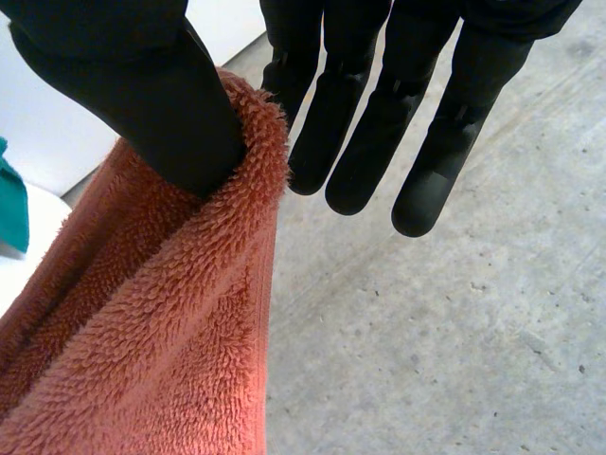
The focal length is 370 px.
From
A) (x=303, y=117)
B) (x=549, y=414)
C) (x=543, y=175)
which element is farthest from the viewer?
(x=303, y=117)

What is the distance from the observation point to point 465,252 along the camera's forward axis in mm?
674

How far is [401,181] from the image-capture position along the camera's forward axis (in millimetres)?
737

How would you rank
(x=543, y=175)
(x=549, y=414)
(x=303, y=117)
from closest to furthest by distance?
(x=549, y=414), (x=543, y=175), (x=303, y=117)

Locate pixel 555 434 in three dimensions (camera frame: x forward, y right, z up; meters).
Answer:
(0.570, 0.394, -0.324)

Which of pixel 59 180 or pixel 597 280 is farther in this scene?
pixel 59 180

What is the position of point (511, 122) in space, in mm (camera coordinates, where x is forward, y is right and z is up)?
(722, 413, 198)

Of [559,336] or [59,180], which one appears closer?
[559,336]

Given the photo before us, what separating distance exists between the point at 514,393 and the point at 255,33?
0.913 meters

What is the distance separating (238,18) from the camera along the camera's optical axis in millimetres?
842

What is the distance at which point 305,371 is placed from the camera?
2.220 feet

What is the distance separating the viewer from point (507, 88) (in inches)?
29.20

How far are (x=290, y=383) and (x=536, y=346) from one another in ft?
1.384

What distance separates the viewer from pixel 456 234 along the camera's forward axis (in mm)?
686

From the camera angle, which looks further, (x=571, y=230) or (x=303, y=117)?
(x=303, y=117)

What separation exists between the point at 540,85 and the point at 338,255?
521mm

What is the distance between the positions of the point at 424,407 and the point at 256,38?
0.871m

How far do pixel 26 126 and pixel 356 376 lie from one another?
0.791 meters

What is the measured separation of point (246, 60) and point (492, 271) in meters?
0.723

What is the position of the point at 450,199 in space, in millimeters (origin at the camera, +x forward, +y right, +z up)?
(707, 286, 47)

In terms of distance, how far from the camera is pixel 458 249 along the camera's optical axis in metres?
0.677

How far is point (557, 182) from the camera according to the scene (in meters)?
0.672

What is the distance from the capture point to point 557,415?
576 millimetres
